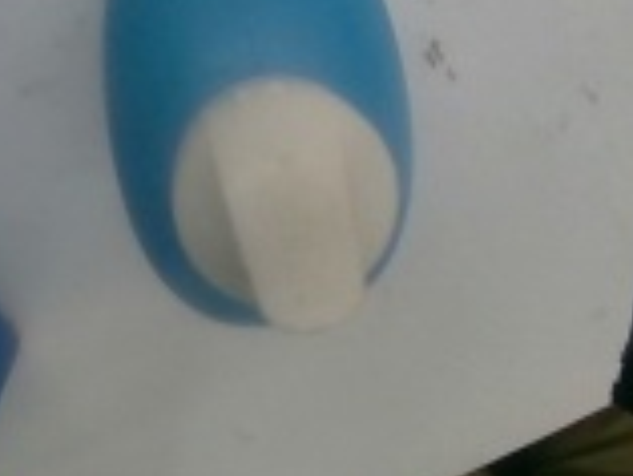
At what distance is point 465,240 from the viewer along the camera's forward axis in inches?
13.58

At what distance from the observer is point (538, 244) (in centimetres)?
35.0

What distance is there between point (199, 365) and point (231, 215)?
0.230 m

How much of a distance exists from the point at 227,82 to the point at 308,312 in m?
0.037

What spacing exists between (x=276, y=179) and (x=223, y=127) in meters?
0.012

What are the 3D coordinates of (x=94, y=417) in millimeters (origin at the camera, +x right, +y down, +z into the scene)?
(-88, 71, 343)

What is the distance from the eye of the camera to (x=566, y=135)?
33.7 centimetres

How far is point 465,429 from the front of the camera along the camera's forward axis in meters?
0.373

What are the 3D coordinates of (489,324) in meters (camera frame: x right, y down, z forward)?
(0.065, 0.033, 0.358)

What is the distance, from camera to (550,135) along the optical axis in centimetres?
33.6

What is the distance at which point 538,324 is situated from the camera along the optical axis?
1.187ft

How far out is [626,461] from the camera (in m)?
0.559

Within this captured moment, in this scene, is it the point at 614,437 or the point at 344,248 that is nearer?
the point at 344,248

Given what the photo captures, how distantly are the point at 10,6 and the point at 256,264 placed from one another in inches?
8.17

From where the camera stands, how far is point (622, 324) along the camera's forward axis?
0.367 meters

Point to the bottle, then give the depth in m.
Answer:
(256, 38), 0.138 m

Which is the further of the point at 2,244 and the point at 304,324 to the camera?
the point at 2,244

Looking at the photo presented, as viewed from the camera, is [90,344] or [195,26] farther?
[90,344]
